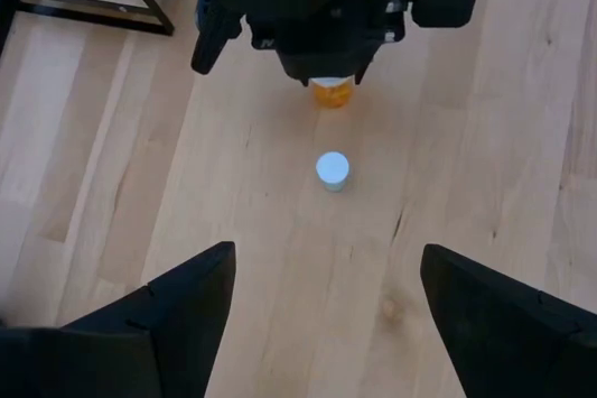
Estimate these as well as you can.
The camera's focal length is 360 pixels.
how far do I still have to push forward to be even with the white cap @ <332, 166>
195 mm.
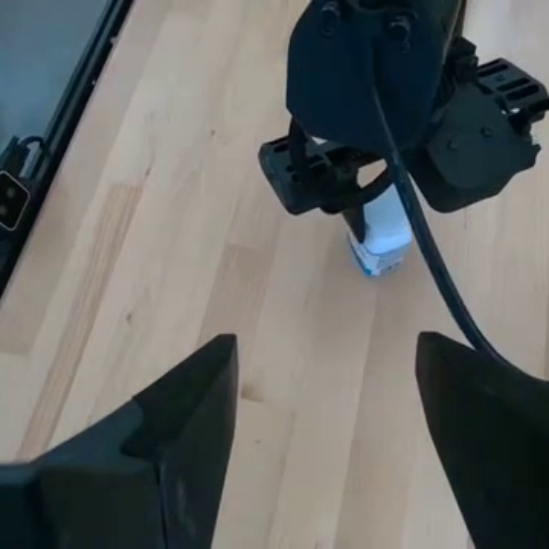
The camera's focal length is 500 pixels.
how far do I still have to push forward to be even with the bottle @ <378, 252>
265 mm.
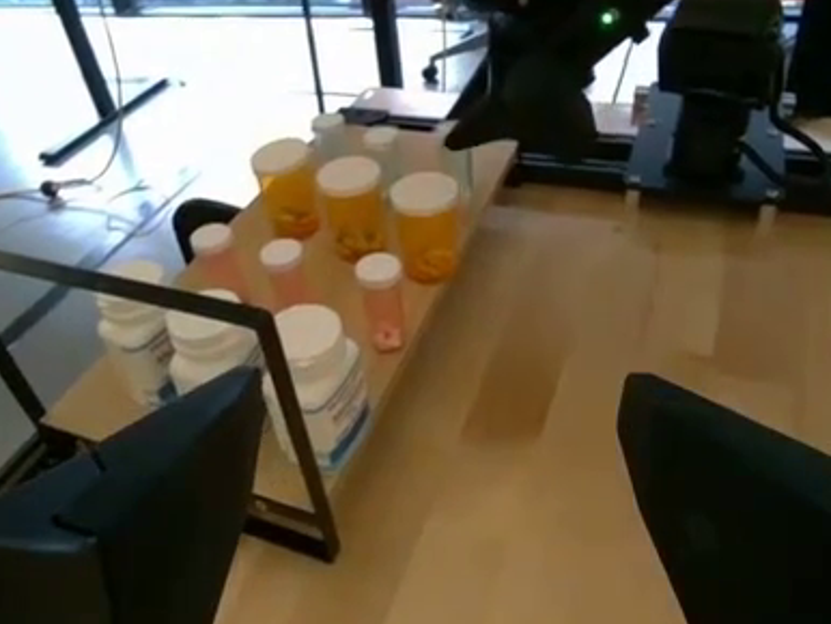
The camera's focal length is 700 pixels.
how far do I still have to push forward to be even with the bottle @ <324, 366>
207 mm.
